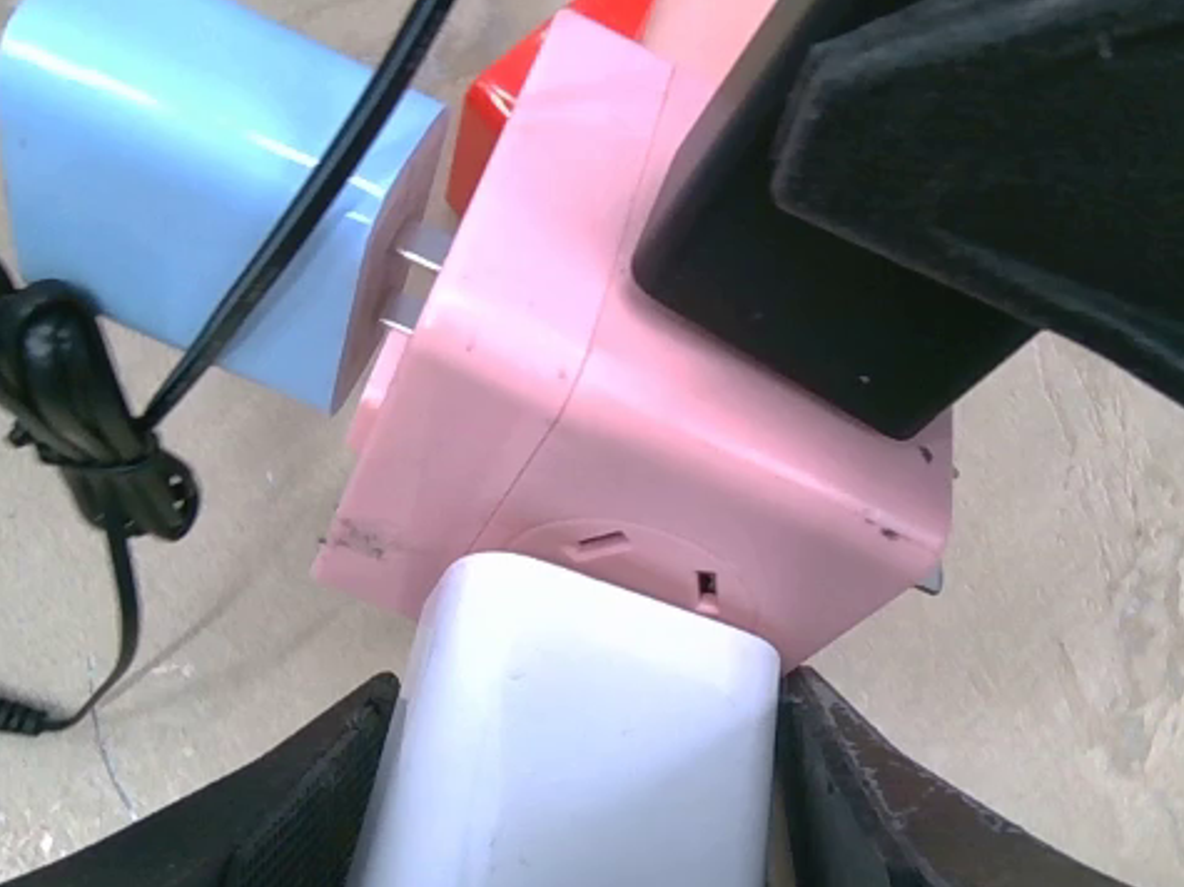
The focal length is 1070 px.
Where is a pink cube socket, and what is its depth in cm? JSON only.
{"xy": [624, 399], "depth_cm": 10.5}
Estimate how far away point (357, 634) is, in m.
0.238
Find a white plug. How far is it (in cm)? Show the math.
Location: (567, 823)
Edge pixels: (381, 757), (765, 845)
Span in the image = √((765 − 381)² + (845 − 757)²) = 394 px
Physical span ≈ 4.2 cm
Distance = focal length × physical span / span in the image = 1070 × 4.2 / 394 = 11.4 cm
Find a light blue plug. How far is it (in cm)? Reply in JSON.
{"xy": [190, 153], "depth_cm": 11.2}
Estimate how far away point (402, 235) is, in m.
0.124
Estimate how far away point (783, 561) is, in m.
0.116
